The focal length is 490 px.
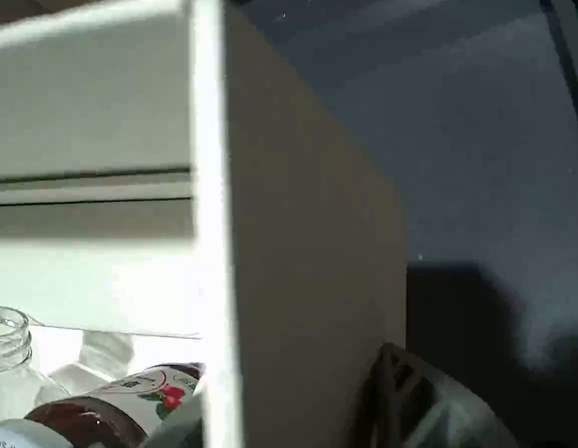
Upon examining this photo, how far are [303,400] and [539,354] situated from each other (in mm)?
239

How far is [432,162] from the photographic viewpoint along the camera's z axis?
35.7 centimetres

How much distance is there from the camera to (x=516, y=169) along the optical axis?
1.028ft

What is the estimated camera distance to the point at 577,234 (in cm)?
27.5

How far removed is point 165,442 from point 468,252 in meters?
0.270

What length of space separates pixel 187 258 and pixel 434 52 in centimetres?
29.9

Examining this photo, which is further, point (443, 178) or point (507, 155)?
point (443, 178)

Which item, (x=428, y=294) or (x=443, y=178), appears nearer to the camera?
(x=428, y=294)

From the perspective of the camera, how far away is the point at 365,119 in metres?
0.412

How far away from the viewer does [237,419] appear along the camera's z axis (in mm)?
61

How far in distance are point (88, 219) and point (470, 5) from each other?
1.141 ft

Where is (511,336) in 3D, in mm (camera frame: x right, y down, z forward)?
(133, 68, 279)

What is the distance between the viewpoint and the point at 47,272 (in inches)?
8.38

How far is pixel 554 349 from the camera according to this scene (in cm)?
26.2

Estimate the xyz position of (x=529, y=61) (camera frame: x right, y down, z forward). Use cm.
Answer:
(17.5, -12.0, 33.4)

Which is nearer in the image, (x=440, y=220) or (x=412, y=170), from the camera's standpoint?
(x=440, y=220)

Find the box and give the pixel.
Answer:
(299,283)

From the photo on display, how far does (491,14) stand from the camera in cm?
37.0
